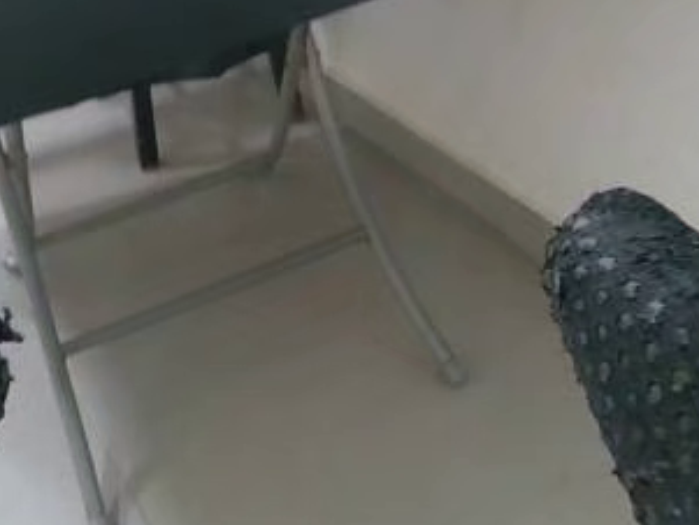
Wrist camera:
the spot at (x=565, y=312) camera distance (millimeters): 103
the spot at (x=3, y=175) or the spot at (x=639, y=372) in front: spot at (x=639, y=372)
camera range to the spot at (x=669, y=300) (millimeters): 84
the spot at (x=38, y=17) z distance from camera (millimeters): 451
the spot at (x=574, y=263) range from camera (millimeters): 99
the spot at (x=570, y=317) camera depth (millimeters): 101
